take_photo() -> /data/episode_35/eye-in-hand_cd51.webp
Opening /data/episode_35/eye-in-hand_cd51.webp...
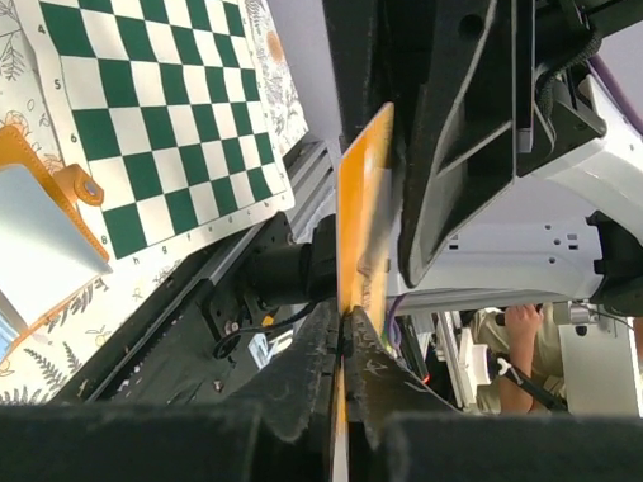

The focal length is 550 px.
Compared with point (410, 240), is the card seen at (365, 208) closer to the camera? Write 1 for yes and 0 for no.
1
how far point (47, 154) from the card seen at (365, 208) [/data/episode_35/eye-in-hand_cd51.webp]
It's about 12.1 inches.
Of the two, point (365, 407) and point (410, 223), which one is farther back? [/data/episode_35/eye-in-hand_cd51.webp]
Point (410, 223) is deeper.
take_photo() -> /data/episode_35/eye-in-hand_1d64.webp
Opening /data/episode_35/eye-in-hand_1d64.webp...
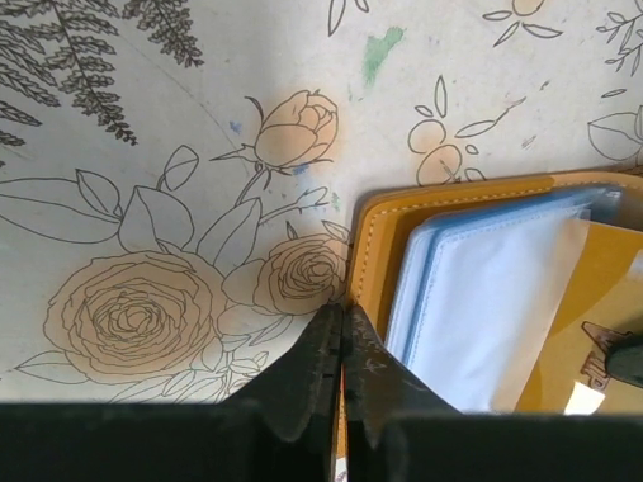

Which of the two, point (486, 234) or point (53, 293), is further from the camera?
That's point (486, 234).
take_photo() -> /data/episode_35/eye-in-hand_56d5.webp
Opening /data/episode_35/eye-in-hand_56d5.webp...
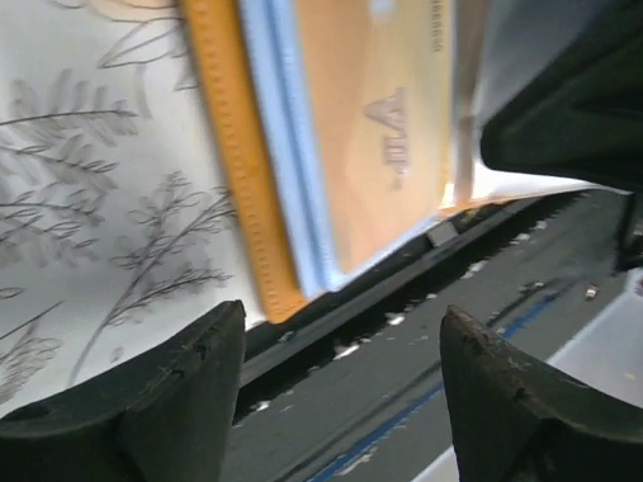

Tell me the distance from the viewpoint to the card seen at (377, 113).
Its depth is about 6.1 inches.
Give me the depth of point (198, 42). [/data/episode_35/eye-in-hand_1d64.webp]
That's 3.8 inches.
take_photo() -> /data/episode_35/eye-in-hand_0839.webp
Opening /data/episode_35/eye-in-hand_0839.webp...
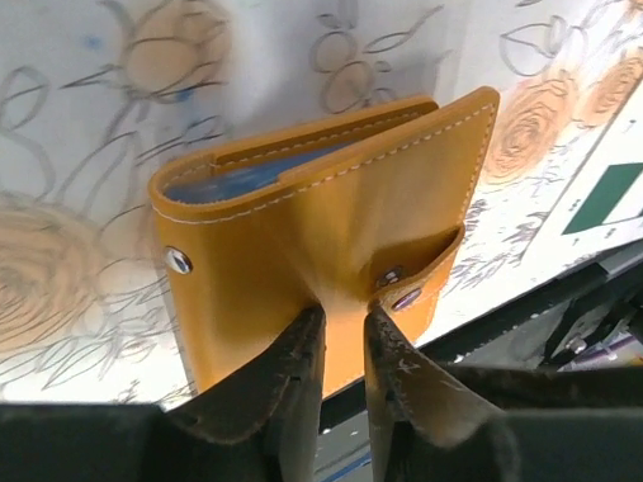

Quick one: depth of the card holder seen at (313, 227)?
4.5 inches or so.
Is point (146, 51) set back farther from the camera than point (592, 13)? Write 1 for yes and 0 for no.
0
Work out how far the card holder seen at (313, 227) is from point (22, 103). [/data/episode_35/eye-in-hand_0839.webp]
~2.2 inches
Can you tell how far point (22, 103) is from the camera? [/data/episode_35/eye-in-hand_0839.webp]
Approximately 3.3 inches.
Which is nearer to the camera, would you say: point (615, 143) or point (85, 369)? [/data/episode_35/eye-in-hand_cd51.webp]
Point (615, 143) is closest.
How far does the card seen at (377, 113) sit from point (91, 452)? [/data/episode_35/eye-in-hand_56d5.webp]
About 4.6 inches apart.
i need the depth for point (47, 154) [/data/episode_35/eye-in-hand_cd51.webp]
It's 14.6 inches away.
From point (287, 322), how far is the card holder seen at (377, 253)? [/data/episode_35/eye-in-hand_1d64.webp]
Around 1.2 inches.
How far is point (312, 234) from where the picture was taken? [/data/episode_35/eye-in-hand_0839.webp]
Roughly 4.6 inches.
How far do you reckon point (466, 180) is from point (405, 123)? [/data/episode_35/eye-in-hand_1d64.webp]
Around 1.1 inches.
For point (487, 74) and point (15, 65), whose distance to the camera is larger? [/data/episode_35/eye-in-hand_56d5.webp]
Point (487, 74), I'd say.
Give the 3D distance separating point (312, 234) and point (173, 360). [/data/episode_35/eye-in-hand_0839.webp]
About 2.4 inches.
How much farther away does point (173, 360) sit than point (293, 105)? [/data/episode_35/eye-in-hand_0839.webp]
Approximately 1.5 inches.
